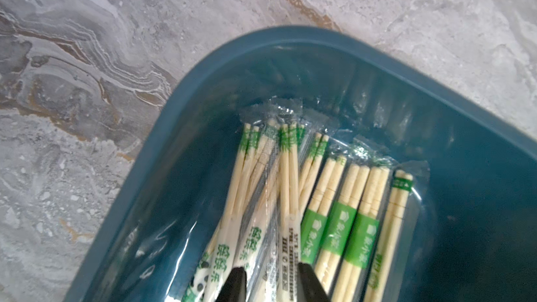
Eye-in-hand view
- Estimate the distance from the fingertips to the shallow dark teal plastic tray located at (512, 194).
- 10.6 centimetres
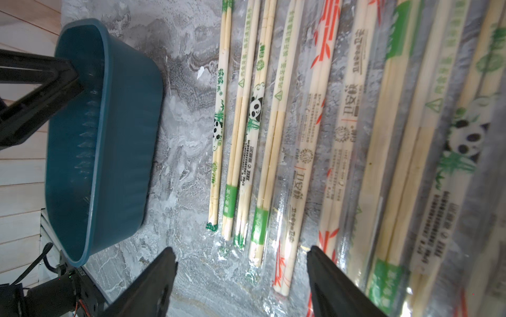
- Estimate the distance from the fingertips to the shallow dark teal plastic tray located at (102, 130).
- 15.7 centimetres
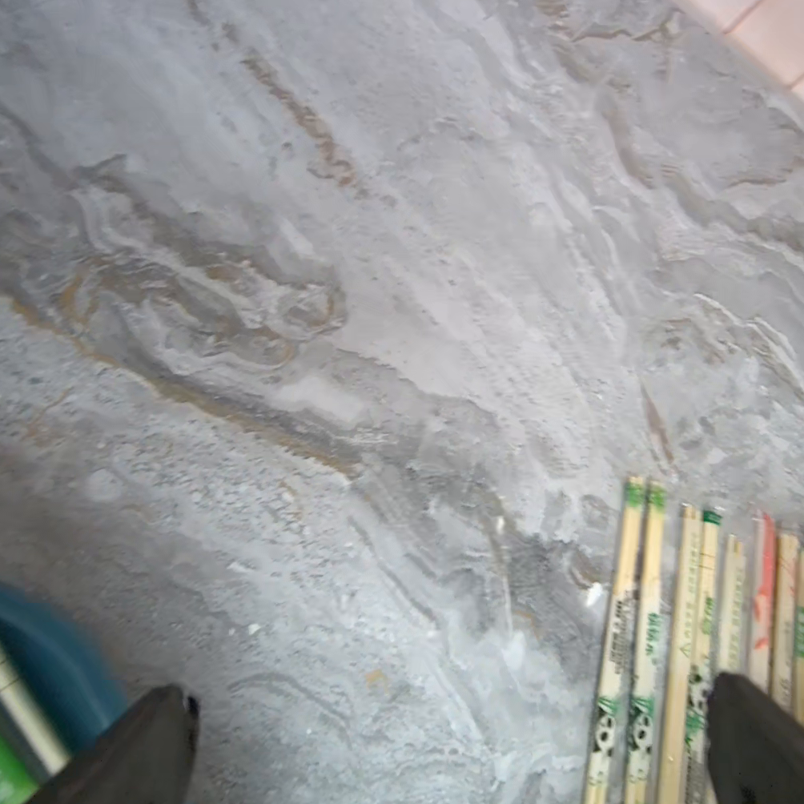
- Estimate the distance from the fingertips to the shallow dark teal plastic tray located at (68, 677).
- 13.1 centimetres
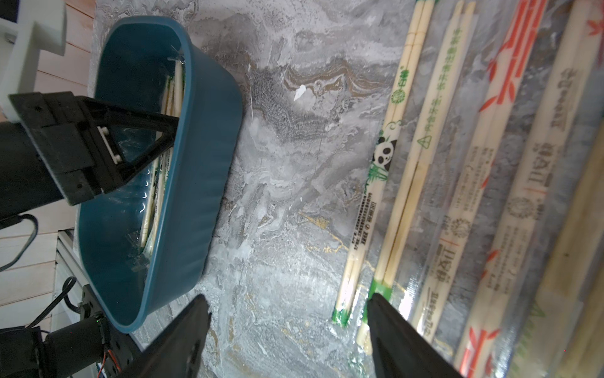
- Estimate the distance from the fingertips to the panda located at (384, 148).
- 9.9 centimetres
